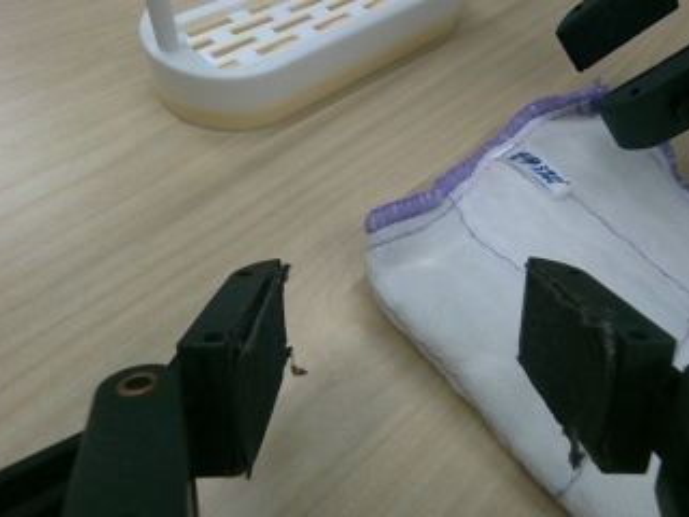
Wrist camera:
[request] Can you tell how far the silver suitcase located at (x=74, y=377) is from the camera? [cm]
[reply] I can't spot any silver suitcase.
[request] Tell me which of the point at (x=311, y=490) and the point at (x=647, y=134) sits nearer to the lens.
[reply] Between the point at (x=647, y=134) and the point at (x=311, y=490), the nearer to the camera turns out to be the point at (x=311, y=490).
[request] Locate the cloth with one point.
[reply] (x=612, y=268)
